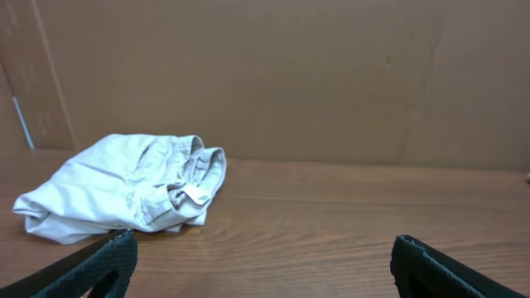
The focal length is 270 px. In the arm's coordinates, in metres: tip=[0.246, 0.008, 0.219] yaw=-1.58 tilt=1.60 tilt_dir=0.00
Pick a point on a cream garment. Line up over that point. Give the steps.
Cream garment: at (141, 182)
Going straight down, the gripper lands: below the image
Gap right in the image ≈ -0.205 m
Gap up in the image ≈ 0.328 m
Image right, in the arm's axes = (cos(yaw), sin(yaw)) = (cos(-1.58), sin(-1.58)) = (-0.009, -1.000)
Image up, in the arm's axes = (-sin(yaw), cos(yaw)) = (1.000, -0.009)
Move = gap right × image right + gap up × image up = -0.205 × (-0.009, -1.000) + 0.328 × (1.000, -0.009) = (0.330, 0.202) m
Target = tip + move = (0.246, 0.008) + (0.330, 0.202) = (0.576, 0.210) m
Distance to move = √(0.330² + 0.202²) = 0.387 m
Lined up before the move (within 0.02 m)? 0.387 ≥ 0.02, so no
